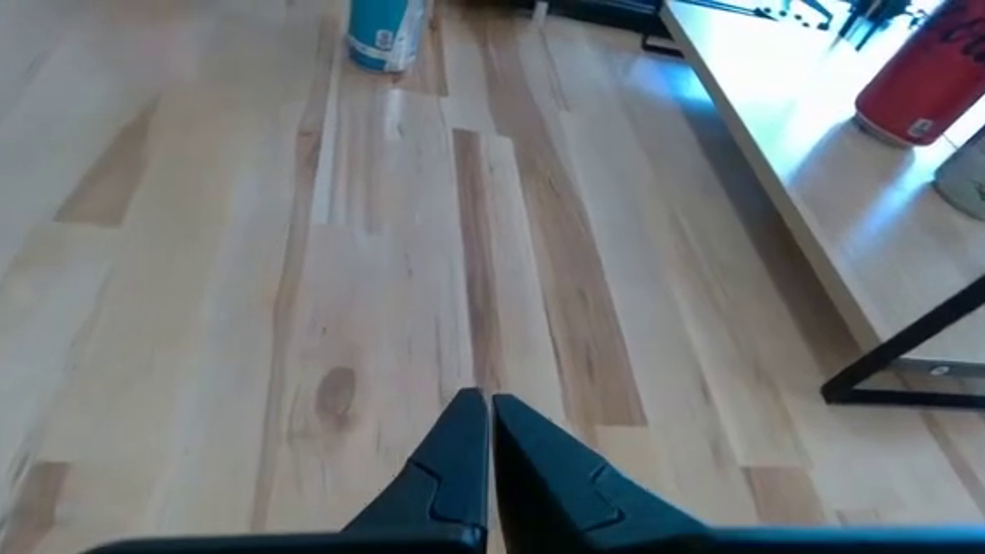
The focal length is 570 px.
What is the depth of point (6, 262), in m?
0.263
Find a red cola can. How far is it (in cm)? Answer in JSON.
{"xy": [936, 76], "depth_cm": 39.6}
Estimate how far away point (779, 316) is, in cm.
35.6
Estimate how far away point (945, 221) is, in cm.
37.9
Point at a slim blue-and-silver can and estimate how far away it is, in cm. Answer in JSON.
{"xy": [384, 34], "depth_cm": 40.4}
